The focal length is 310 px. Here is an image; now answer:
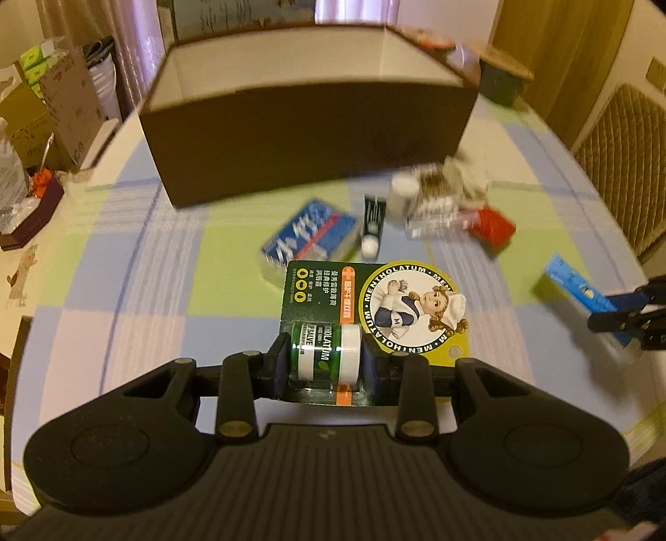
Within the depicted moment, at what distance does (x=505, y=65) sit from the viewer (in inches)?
16.60

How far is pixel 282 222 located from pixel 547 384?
29.3cm

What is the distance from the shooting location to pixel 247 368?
91 mm

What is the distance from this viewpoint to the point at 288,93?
0.23 meters

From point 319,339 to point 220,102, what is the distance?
0.20m

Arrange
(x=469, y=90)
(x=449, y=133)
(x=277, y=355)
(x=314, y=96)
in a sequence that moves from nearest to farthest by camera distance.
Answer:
(x=277, y=355) → (x=314, y=96) → (x=469, y=90) → (x=449, y=133)

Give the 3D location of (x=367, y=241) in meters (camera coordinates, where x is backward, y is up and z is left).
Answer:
(-0.269, 0.020, -0.035)

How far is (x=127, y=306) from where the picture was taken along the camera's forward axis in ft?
0.76

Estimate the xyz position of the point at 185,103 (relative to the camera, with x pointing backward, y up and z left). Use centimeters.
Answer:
(-20.6, 12.9, 11.3)

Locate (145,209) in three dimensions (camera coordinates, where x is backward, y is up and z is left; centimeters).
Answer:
(-29.6, 6.0, 20.0)

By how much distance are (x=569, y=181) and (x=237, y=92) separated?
1.629 feet

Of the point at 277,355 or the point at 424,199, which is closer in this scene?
the point at 277,355

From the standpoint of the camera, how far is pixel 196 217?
0.29 metres

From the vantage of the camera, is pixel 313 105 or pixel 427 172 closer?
pixel 313 105

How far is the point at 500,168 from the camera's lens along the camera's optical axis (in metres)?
0.37

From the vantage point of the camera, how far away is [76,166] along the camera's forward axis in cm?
79.3

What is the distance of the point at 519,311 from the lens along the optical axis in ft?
0.82

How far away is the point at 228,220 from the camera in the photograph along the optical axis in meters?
0.29

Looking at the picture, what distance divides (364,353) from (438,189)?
219 millimetres

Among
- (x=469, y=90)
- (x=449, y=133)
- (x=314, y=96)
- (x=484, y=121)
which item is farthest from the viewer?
(x=484, y=121)

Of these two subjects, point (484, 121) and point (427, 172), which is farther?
point (484, 121)

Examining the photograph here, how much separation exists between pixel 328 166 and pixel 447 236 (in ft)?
0.46

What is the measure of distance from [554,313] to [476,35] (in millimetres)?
760
